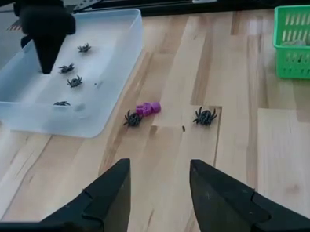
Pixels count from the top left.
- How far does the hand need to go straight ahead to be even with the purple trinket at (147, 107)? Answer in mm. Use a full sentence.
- The gripper's remaining advance to be level with the purple trinket at (147, 107) is 243mm.
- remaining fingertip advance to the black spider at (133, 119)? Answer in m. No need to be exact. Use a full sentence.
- Projected onto the approach axis, the distance from the fingertips to the black spider at (133, 119) comes to 0.24m.
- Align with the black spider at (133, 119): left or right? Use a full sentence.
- To reach the black spider at (133, 119), the hand has to go left.
